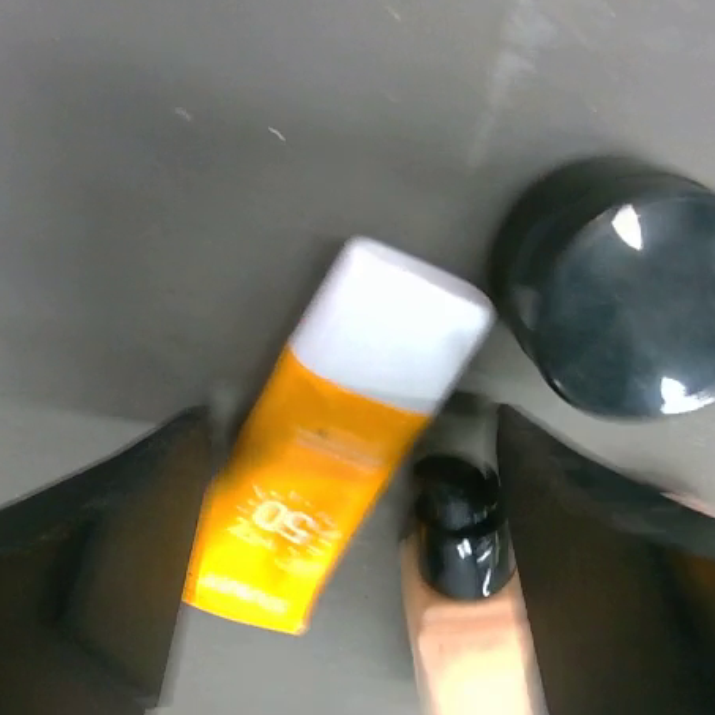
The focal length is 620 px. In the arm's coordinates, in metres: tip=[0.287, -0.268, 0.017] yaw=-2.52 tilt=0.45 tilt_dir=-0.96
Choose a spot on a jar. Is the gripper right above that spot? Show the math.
Jar: pixel (646, 300)
Going straight down, the gripper lands at: (349, 421)
Gap right in the picture ≈ 0.052 m
Gap up in the picture ≈ 0.042 m
Picture right, in the arm's axes = (cos(yaw), sin(yaw)) = (cos(-2.52), sin(-2.52)) = (-0.813, -0.582)
Picture up, in the arm's axes = (-sin(yaw), cos(yaw)) = (0.582, -0.813)
Move = gap right × picture right + gap up × picture up = 0.052 × (-0.813, -0.582) + 0.042 × (0.582, -0.813) = (-0.018, -0.064) m
New position = tip + move = (0.287, -0.268) + (-0.018, -0.064) = (0.269, -0.332) m
Distance to move = √((-0.018)² + (-0.064)²) = 0.066 m
Lined up (within 0.02 m)? 0.066 ≥ 0.02, so no
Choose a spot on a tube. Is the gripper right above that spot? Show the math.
Tube: pixel (308, 501)
Going straight down, the gripper lands at: (349, 421)
Gap right in the picture ≈ -0.009 m
Gap up in the picture ≈ -0.009 m
Picture right, in the arm's axes = (cos(yaw), sin(yaw)) = (cos(-2.52), sin(-2.52)) = (-0.813, -0.582)
Picture up, in the arm's axes = (-sin(yaw), cos(yaw)) = (0.582, -0.813)
Move = gap right × picture right + gap up × picture up = -0.009 × (-0.813, -0.582) + (-0.009) × (0.582, -0.813) = (0.002, 0.013) m
New position = tip + move = (0.287, -0.268) + (0.002, 0.013) = (0.289, -0.255) m
Distance to move = √(0.002² + 0.013²) = 0.013 m
Lined up (within 0.02 m)? 0.013 < 0.02, so yes
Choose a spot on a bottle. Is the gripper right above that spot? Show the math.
Bottle: pixel (464, 554)
Going straight down, the gripper lands at: (349, 421)
Gap right in the picture ≈ 0.028 m
Gap up in the picture ≈ -0.028 m
Picture right, in the arm's axes = (cos(yaw), sin(yaw)) = (cos(-2.52), sin(-2.52)) = (-0.813, -0.582)
Picture up, in the arm's axes = (-sin(yaw), cos(yaw)) = (0.582, -0.813)
Move = gap right × picture right + gap up × picture up = 0.028 × (-0.813, -0.582) + (-0.028) × (0.582, -0.813) = (-0.039, 0.006) m
New position = tip + move = (0.287, -0.268) + (-0.039, 0.006) = (0.248, -0.262) m
Distance to move = √((-0.039)² + 0.006²) = 0.039 m
Lined up (within 0.02 m)? 0.039 ≥ 0.02, so no
